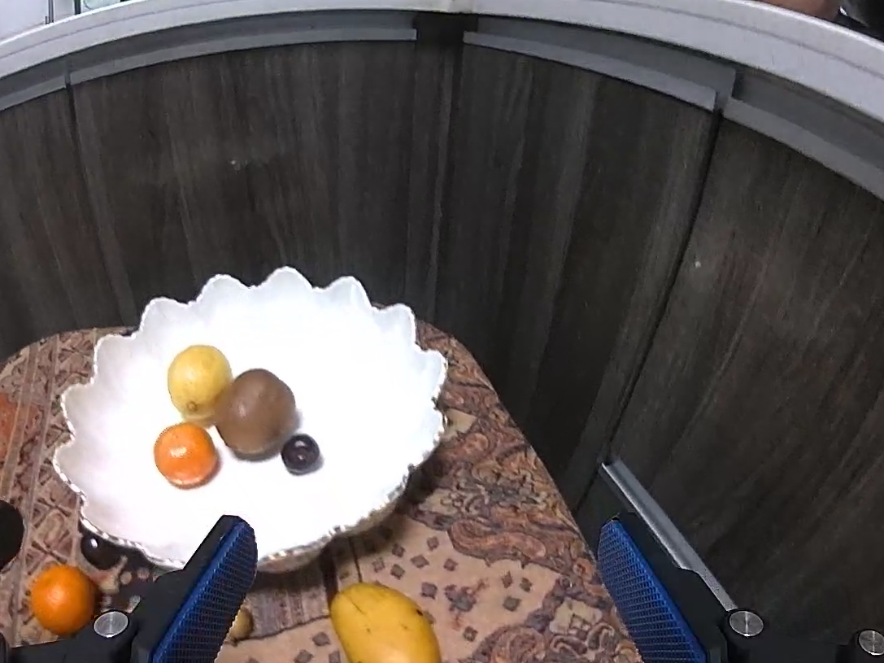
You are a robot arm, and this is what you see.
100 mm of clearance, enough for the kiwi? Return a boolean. True
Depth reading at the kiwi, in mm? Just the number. 334
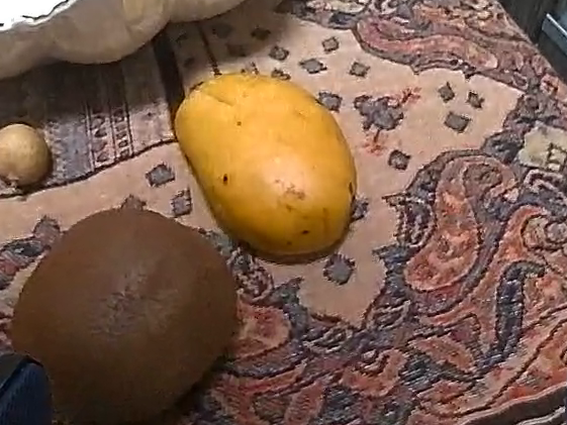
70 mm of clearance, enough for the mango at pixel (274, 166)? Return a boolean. True
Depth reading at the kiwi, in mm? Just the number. 143
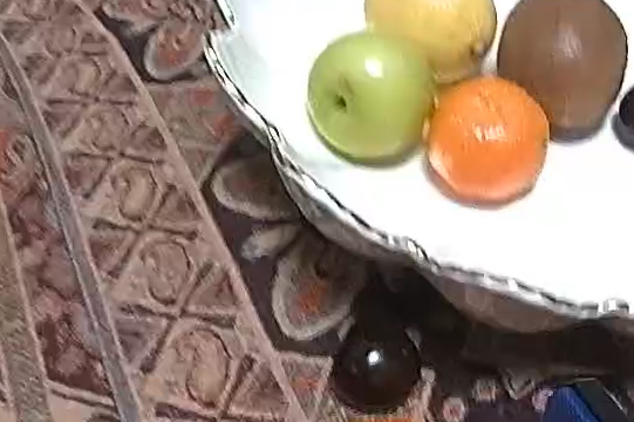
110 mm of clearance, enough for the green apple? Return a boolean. True
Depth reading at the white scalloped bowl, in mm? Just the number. 246
